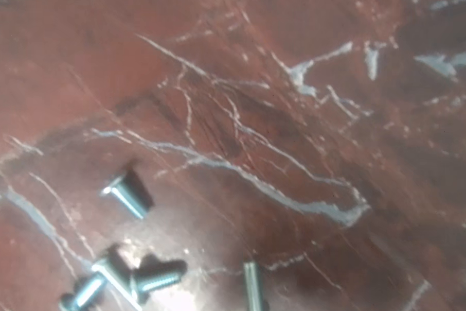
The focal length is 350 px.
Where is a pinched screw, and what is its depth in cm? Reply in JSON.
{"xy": [127, 191], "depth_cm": 11.4}
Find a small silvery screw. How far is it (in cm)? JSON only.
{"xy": [250, 269], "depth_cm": 11.7}
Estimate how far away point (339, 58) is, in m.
0.107
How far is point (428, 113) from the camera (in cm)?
10.7
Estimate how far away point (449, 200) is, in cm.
11.0
